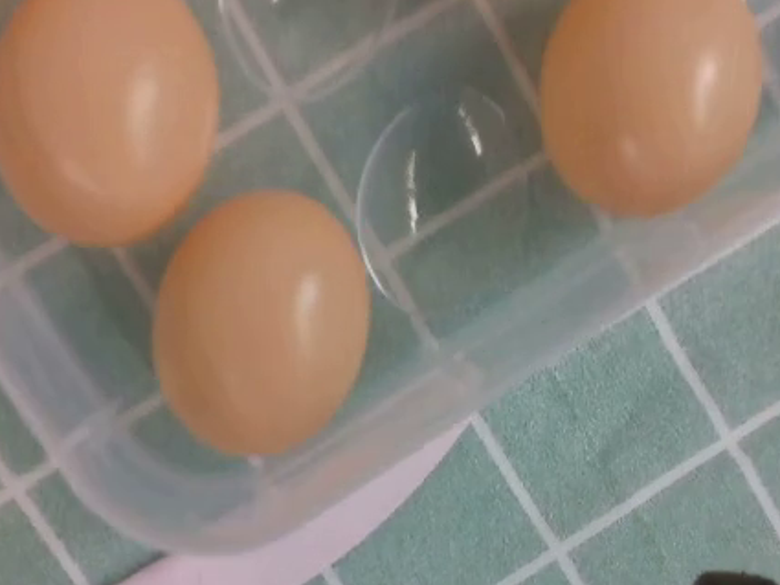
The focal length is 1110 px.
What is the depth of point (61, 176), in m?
0.197
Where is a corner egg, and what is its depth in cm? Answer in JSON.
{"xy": [259, 323], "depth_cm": 20.4}
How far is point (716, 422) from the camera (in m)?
0.265
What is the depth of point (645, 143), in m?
0.208
